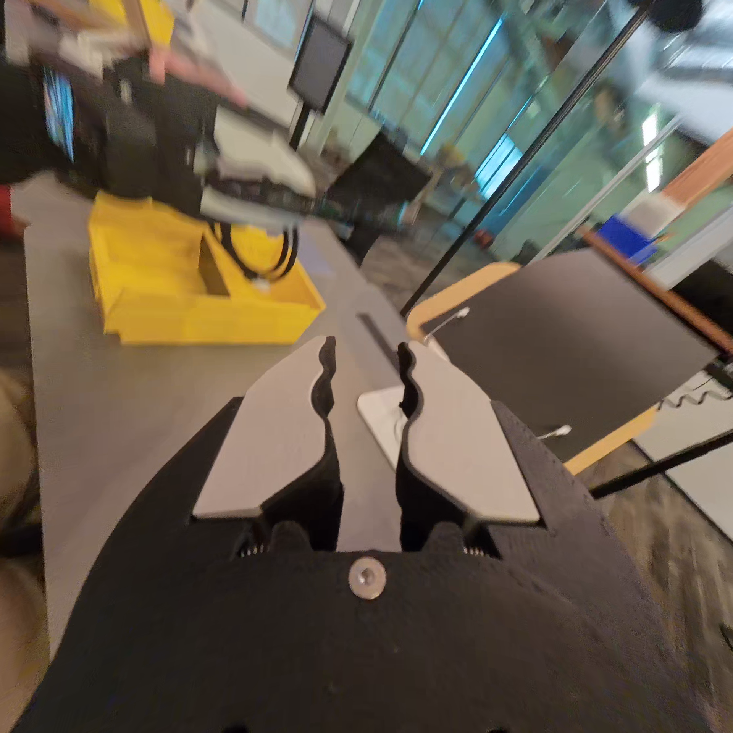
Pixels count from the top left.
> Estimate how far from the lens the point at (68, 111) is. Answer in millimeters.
160 millimeters
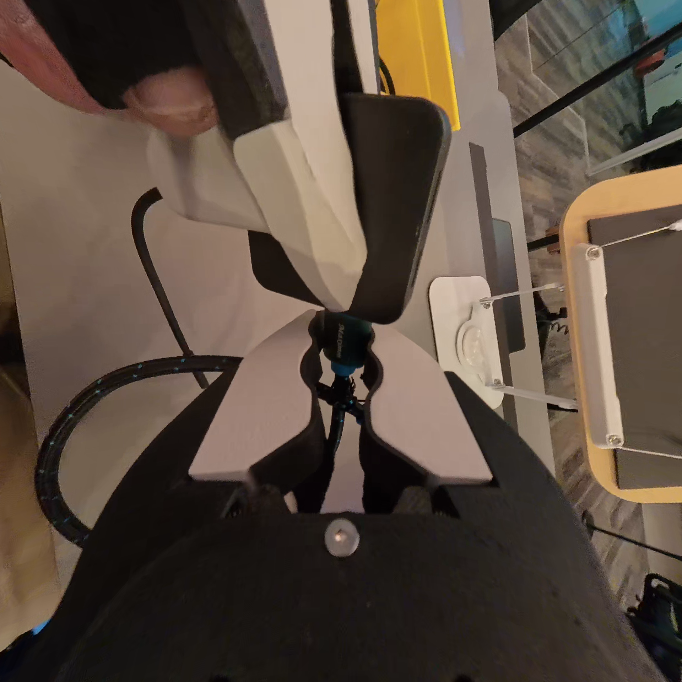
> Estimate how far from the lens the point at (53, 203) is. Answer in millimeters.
194 millimeters
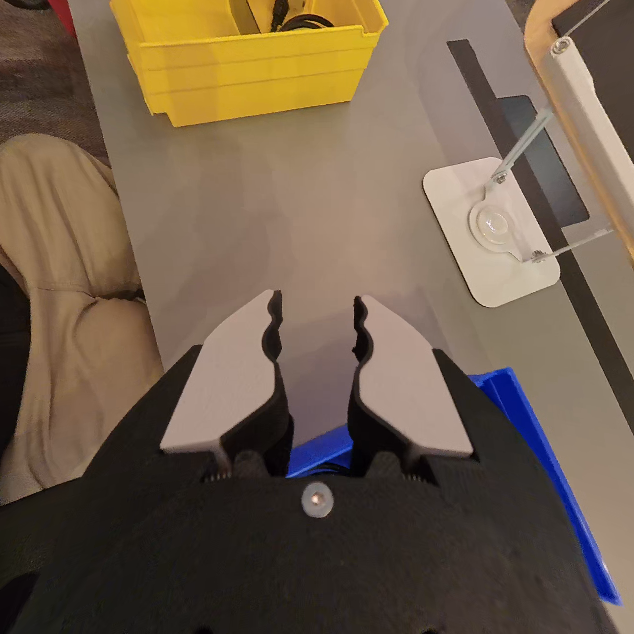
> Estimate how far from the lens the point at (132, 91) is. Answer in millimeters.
353 millimeters
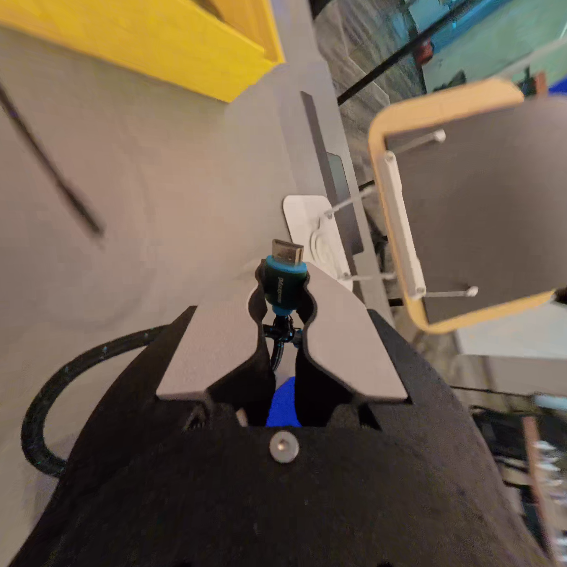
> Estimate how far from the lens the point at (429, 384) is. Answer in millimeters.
66 millimeters
